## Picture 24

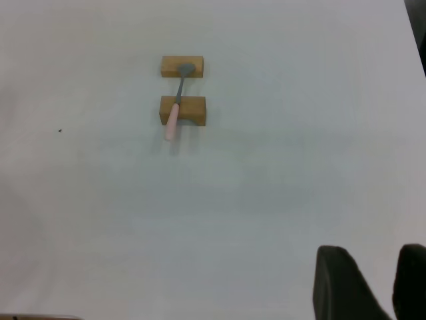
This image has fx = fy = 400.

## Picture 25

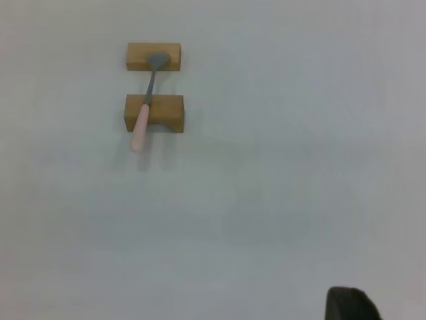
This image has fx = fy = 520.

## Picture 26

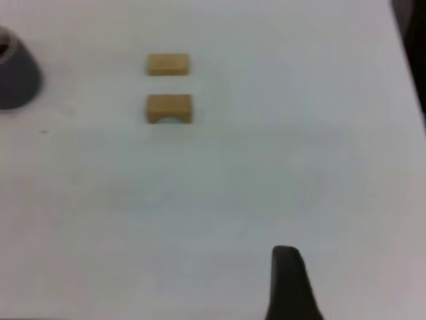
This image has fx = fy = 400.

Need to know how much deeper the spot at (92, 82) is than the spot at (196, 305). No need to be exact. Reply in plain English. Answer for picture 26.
Looks like 6 in.
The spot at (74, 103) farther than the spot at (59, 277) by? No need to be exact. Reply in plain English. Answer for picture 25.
It's 4 in deeper.
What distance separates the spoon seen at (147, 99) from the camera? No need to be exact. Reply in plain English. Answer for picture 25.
It's about 22 in away.
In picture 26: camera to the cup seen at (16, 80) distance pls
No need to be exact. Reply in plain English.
21 in from the camera.
